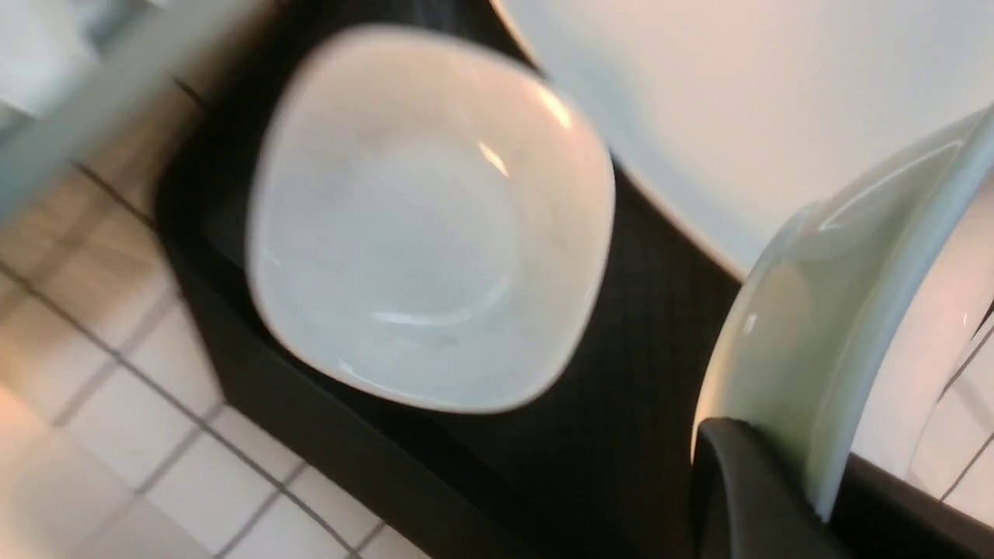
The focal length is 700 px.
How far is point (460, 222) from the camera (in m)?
0.267
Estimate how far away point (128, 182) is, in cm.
24.8
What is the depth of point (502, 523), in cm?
26.3
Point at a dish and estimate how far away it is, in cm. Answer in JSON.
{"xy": [432, 204], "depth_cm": 26.4}
